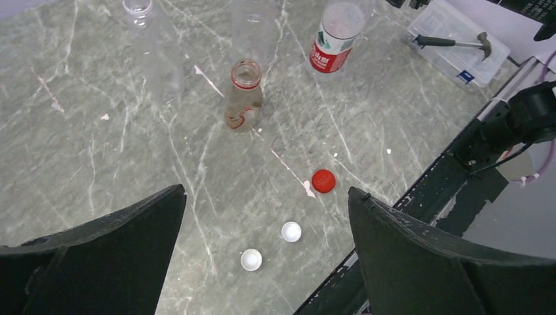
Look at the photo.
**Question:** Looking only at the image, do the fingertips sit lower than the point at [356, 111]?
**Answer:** yes

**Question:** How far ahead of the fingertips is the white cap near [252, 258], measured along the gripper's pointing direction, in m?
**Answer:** 0.071 metres

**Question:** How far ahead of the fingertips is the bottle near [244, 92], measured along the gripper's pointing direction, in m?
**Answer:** 0.237 metres

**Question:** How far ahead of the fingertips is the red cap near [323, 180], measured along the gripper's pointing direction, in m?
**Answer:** 0.197 metres

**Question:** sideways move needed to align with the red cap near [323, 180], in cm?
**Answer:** right: 8.3 centimetres

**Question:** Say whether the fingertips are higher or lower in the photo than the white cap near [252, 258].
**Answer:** higher

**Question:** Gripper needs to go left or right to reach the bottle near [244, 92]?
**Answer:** left

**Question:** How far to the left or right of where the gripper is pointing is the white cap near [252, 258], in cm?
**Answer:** left: 3.3 centimetres

